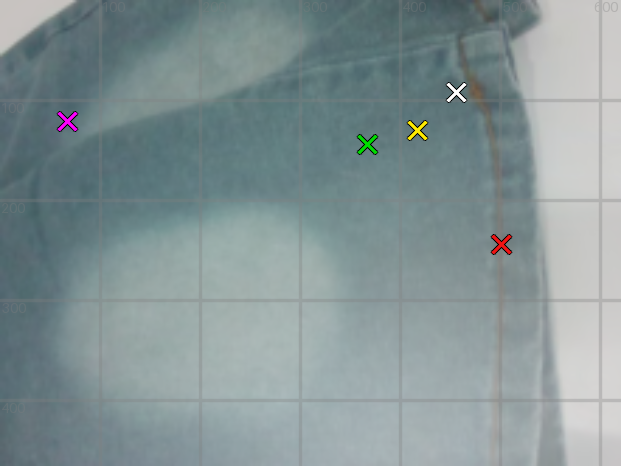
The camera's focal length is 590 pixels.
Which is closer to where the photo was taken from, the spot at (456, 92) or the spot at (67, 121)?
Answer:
Closer: the spot at (456, 92)
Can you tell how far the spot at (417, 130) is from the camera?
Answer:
The depth is 8.7 in.
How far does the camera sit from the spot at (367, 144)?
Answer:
9.1 in from the camera.
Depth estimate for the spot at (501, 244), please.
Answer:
I'd estimate 8.0 in.
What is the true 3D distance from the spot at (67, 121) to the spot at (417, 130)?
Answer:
Around 9.3 in, point to point.
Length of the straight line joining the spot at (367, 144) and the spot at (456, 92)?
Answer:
Straight line: 1.5 in.
